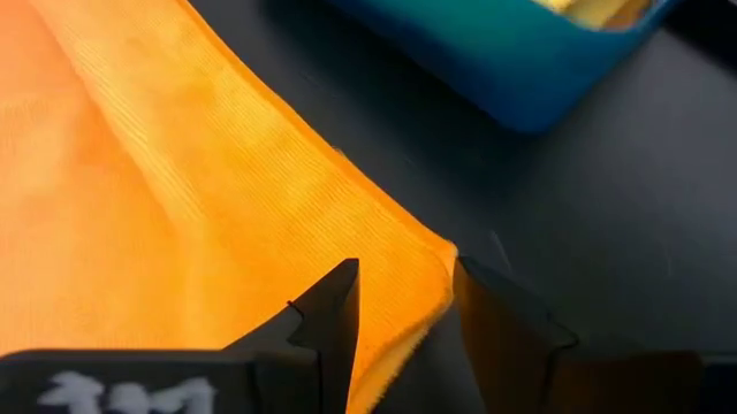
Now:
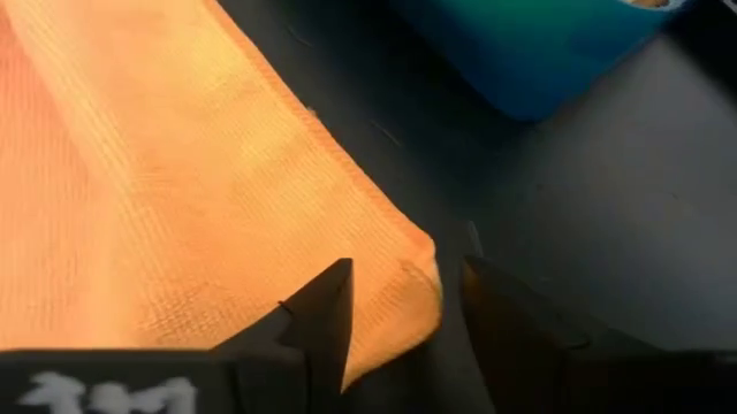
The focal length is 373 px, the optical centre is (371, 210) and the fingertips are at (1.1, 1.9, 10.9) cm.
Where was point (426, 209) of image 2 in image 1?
[453, 224]
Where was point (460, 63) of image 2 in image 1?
[465, 89]
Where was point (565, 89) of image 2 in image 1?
[564, 101]
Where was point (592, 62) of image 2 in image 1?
[580, 78]
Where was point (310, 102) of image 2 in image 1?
[338, 145]
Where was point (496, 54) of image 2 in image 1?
[496, 79]
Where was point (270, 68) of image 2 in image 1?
[301, 120]
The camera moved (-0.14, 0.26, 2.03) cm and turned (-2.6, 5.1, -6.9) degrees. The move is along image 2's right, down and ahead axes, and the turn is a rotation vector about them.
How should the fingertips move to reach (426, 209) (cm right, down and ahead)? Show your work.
In image 1: (453, 224)
Lens distortion: small
Corrected for the turn = (453, 224) rotated by (2.6, -5.1, 6.9) degrees = (418, 215)
Shift in x = 418 − 426 = -8 px, too small to triangulate
Estimated depth ≈ 14.1 cm
Right of the camera = (x − centre x) × depth ÷ focal length = (426 − 371) × 14.1 ÷ 373 = 2.1 cm
Down from the camera = (y − centre y) × depth ÷ focal length = (209 − 210) × 14.1 ÷ 373 = 0.0 cm
Offset = (right, down, depth) − fingertips = (2.1, 0.0, 14.1) − (1.1, 1.9, 10.9) = (1.0, -1.9, 3.2) cm
Between the fingers? no
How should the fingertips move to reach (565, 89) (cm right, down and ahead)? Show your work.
In image 1: (564, 101)
Lens distortion: small
Corrected for the turn = (564, 101) rotated by (2.6, -5.1, 6.9) degrees = (538, 109)
Shift in x = 538 − 565 = -27 px
Pixels from centre = 538 − 371 = 167 px
Depth = (focal length × move right − pixels from centre × move ahead) ÷ shift = (373 × (-0.14) − 167 × 2.03) ÷ (-27) = (-52.22 − 339.01) ÷ (-27) = -391.23 ÷ (-27) = 14.5 cm
Right of the camera = (x − centre x) × depth ÷ focal length = (565 − 371) × 14.5 ÷ 373 = 7.5 cm
Down from the camera = (y − centre y) × depth ÷ focal length = (89 − 210) × 14.5 ÷ 373 = -4.7 cm
Offset = (right, down, depth) − fingertips = (7.5, -4.7, 14.5) − (1.1, 1.9, 10.9) = (6.4, -6.6, 3.6) cm
Between the fingers? no
